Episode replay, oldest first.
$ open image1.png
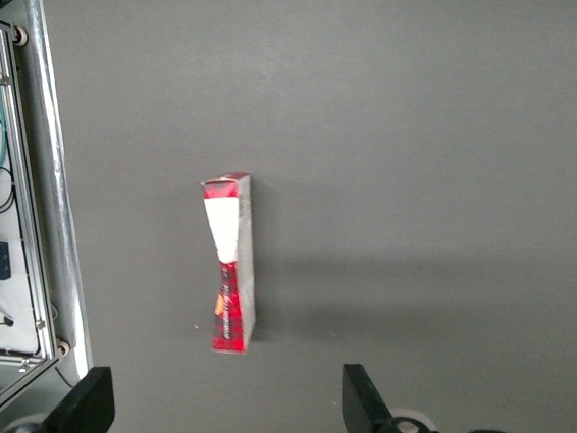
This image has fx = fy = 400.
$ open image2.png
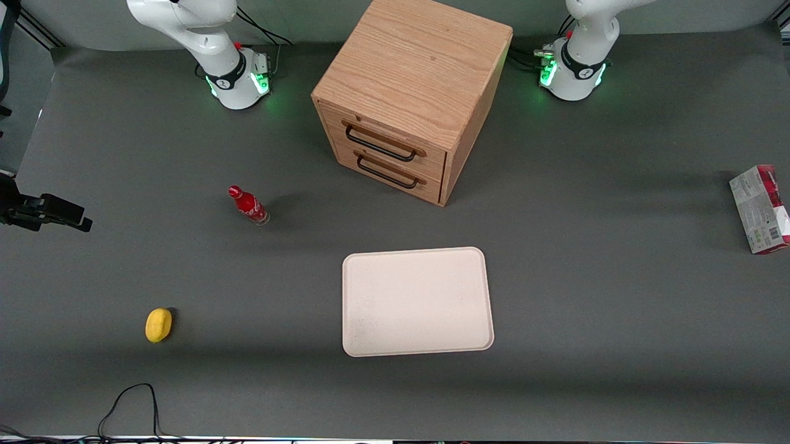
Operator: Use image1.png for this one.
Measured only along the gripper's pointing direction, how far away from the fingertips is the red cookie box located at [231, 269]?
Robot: Approx. 29.4 centimetres.
